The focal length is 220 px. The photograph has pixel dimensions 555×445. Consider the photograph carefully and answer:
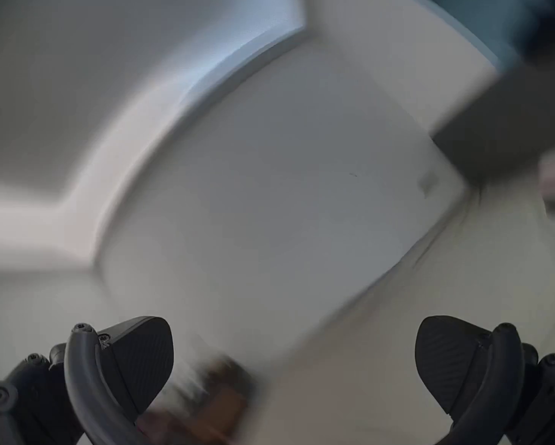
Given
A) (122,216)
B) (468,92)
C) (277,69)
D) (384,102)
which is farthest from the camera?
(122,216)

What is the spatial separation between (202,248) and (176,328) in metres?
0.866

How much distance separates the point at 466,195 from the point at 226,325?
2.024m

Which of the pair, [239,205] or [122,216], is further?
[122,216]

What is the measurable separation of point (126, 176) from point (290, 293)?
190.6cm

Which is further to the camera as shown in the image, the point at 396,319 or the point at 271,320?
the point at 271,320

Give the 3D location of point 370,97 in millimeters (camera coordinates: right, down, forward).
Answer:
(673, -922, 1310)

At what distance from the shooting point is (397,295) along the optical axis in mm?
905

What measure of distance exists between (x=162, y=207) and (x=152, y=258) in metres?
0.483

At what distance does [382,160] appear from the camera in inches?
51.01

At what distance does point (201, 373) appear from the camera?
1.346m

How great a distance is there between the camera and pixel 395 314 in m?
0.784

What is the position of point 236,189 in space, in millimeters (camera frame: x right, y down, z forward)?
(-301, -244, 1560)

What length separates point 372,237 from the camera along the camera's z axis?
131.3cm

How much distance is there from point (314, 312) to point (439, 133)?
155.8cm

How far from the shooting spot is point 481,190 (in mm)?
906

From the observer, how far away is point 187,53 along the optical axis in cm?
145.3

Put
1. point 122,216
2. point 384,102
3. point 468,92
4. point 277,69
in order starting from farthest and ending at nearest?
point 122,216, point 277,69, point 384,102, point 468,92

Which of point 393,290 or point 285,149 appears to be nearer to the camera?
point 393,290

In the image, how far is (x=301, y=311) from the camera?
1430 millimetres

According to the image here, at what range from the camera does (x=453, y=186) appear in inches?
45.37

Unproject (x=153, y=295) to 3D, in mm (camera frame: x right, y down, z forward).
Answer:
(-1204, 700, 1796)

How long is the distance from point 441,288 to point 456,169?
1023mm
